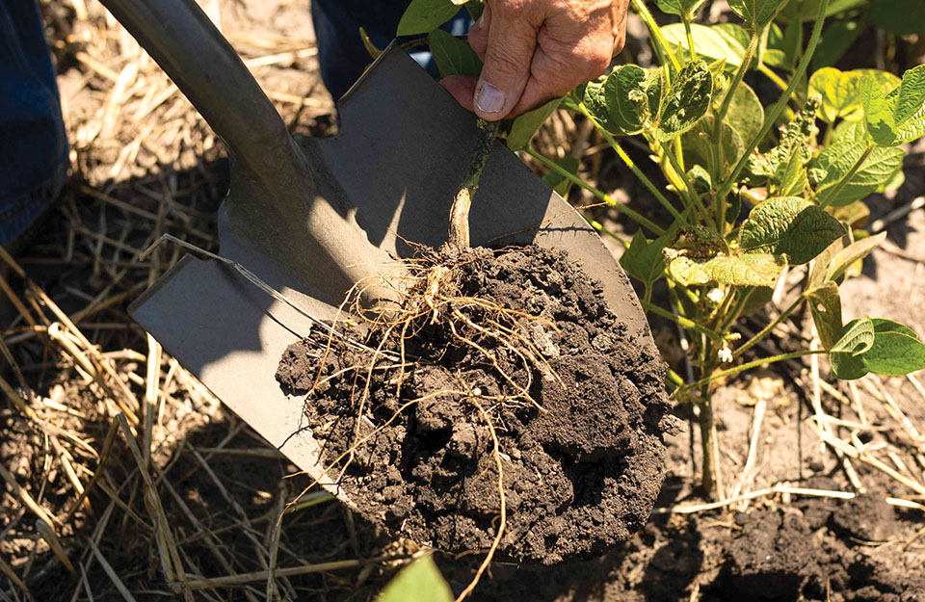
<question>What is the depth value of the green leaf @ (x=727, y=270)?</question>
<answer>~24.5 in</answer>
